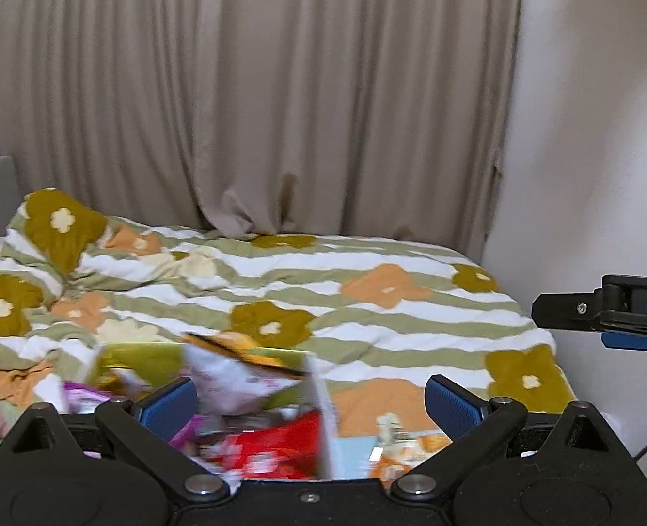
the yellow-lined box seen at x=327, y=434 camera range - 29.9 cm
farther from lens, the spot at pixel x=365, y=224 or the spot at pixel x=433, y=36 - The spot at pixel x=365, y=224
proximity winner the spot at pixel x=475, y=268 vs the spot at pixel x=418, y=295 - The spot at pixel x=418, y=295
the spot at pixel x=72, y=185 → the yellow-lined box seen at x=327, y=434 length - 150.9 cm
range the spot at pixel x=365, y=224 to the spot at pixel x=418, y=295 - 54.9 cm
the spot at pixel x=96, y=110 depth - 112.7 cm
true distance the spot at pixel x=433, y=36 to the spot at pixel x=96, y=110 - 133.5 cm
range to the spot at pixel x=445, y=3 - 109.5 cm
